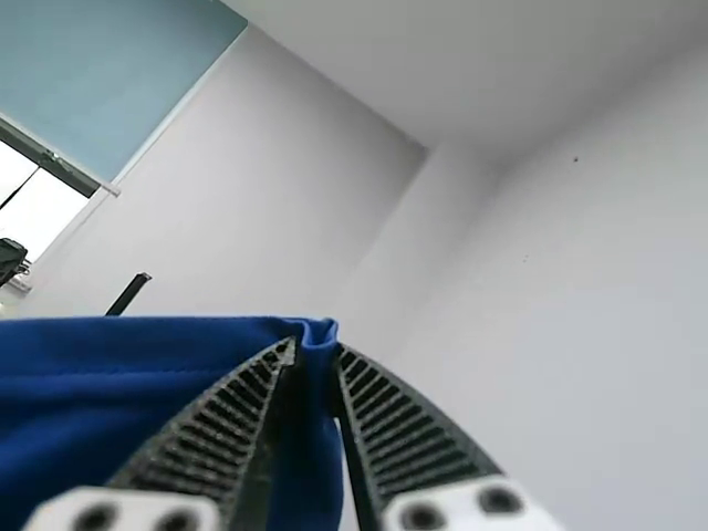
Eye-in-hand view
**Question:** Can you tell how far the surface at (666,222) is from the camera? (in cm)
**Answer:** 99.7

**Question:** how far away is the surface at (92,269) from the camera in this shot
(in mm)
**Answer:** 1935

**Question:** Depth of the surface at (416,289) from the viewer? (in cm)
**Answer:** 186.3

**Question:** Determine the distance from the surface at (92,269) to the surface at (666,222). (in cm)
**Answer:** 186.5

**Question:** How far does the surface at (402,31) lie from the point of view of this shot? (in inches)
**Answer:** 66.1

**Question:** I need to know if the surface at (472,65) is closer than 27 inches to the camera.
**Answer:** Nope.

